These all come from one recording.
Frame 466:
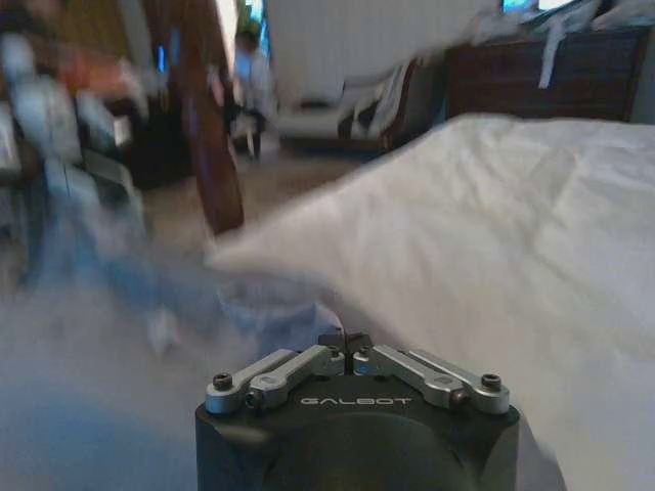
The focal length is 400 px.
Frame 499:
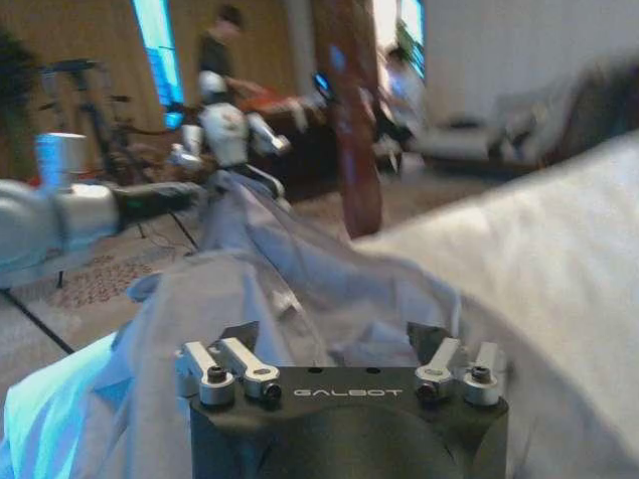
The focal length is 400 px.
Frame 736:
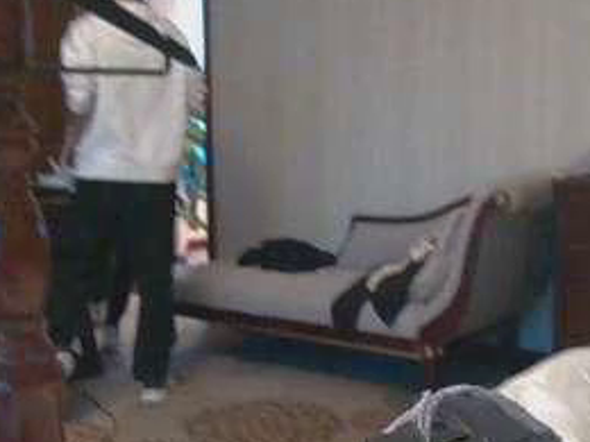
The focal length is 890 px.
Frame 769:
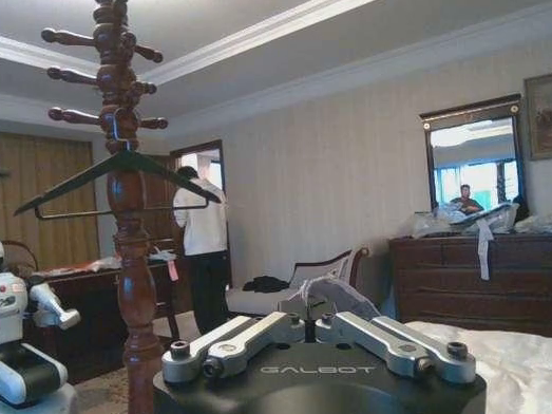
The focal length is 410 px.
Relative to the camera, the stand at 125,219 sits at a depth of 0.92 m.
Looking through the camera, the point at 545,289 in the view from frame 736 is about 3.75 m away.
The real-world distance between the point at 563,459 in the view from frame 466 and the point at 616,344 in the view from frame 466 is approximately 0.18 m.
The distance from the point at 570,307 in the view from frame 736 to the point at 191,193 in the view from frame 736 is 2.50 m.
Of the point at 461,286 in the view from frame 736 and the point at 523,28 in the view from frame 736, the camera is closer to the point at 461,286 in the view from frame 736.
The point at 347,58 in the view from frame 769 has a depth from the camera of 3.75 m.
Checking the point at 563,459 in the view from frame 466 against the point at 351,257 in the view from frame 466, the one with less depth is the point at 563,459 in the view from frame 466.
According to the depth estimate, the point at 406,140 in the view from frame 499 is 3.84 m from the camera.
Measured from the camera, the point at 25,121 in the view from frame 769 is 4.24 m away.
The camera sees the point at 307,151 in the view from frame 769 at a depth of 4.23 m.
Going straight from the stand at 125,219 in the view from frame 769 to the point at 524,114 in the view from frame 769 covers 3.16 m.
